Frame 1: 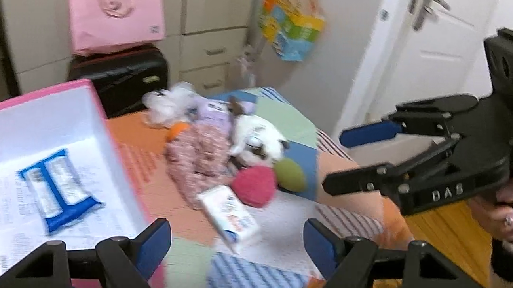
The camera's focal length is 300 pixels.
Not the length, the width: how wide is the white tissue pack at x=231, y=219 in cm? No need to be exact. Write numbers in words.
Five centimetres.
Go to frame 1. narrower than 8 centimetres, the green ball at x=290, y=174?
Yes.
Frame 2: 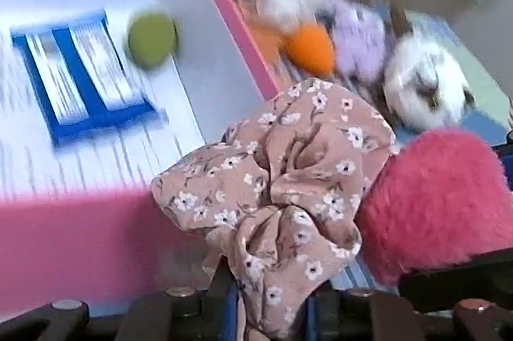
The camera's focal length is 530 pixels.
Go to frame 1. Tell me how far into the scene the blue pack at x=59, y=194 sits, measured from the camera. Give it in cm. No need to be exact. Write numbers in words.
Thirty-three centimetres.
